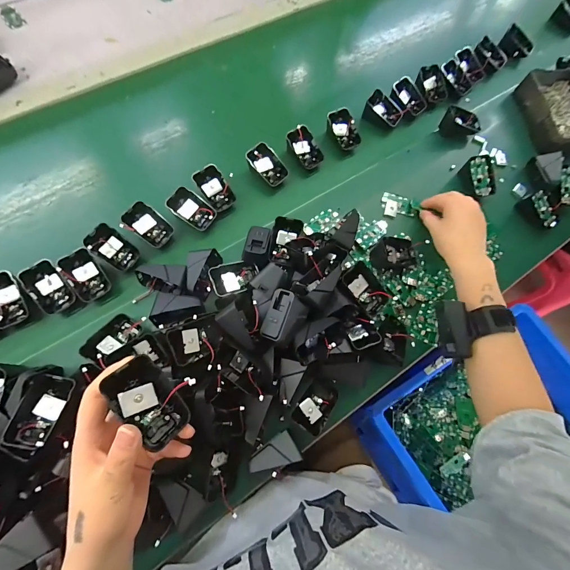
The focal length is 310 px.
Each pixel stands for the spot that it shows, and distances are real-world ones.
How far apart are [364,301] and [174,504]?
0.33 meters

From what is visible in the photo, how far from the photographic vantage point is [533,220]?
0.55m

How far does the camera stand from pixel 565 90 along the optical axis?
2.095 feet

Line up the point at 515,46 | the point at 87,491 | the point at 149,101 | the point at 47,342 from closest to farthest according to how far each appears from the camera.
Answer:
1. the point at 87,491
2. the point at 47,342
3. the point at 149,101
4. the point at 515,46

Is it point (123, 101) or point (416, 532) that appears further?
point (123, 101)

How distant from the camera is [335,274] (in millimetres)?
399

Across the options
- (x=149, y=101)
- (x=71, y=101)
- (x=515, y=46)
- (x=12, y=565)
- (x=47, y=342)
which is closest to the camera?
(x=12, y=565)

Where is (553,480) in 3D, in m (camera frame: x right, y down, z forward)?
(0.218, 0.159, 0.254)

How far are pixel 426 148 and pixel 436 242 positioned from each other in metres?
0.23

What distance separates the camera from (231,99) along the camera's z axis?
2.107ft

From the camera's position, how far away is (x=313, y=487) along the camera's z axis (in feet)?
1.10

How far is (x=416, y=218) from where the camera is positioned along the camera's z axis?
52.4 cm

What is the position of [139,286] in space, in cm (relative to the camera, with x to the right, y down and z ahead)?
(-21.5, 0.3, 46.2)

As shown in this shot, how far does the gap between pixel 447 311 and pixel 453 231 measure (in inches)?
4.73

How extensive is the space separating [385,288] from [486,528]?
0.29 m

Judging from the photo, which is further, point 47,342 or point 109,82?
point 109,82

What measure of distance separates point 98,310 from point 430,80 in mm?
721

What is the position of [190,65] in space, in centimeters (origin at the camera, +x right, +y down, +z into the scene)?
(-18.0, -42.0, 59.8)

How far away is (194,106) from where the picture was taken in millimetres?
632

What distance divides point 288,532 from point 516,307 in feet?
2.01

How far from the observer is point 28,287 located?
420 millimetres

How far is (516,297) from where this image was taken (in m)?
0.96

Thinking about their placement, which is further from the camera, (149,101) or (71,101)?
(149,101)
